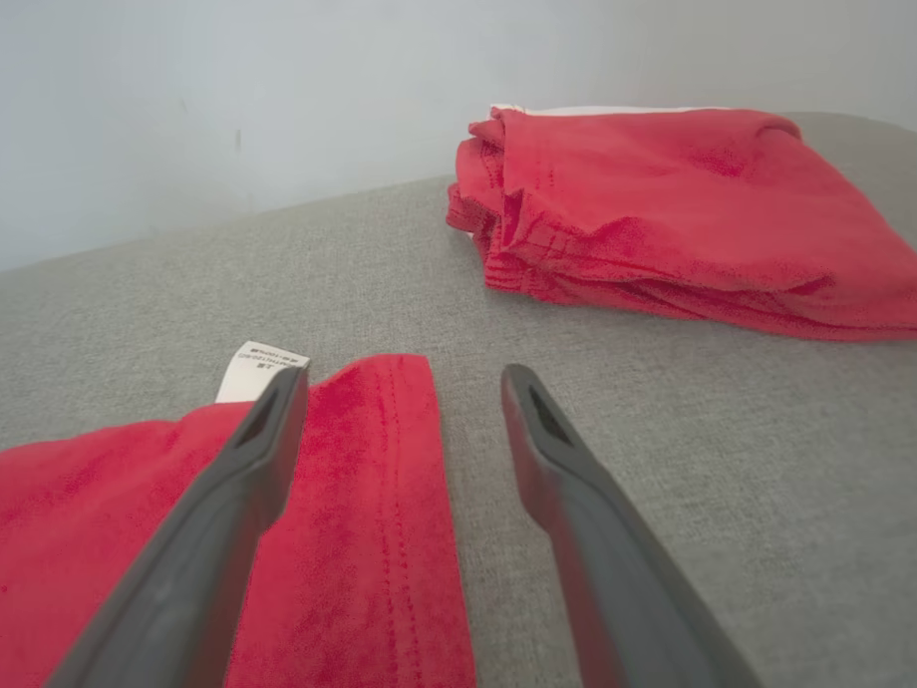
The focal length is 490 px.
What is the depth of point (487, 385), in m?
0.164
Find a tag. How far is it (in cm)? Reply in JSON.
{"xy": [259, 360], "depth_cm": 17.6}
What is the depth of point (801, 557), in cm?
11.8
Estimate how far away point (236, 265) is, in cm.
22.9
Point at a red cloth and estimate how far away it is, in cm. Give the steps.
Location: (676, 215)
Edge pixels: (458, 179), (904, 242)
Apparent size = sqrt((904 - 458)^2 + (242 - 179)^2) = 450 px
Physical size: about 15.4 cm
Depth = focal length * physical size / apparent size = 490 * 15.4 / 450 = 16.8 cm
